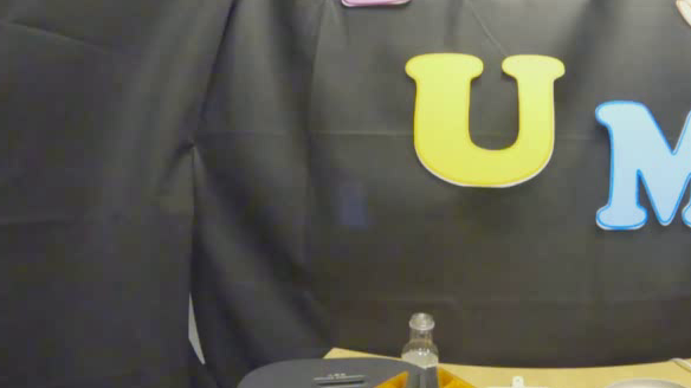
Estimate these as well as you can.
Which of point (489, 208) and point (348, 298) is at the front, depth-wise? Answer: point (489, 208)
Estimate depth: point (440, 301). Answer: 77 cm
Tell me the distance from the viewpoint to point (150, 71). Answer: 80 cm
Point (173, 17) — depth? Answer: 83 cm
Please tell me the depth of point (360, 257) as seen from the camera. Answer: 83 cm
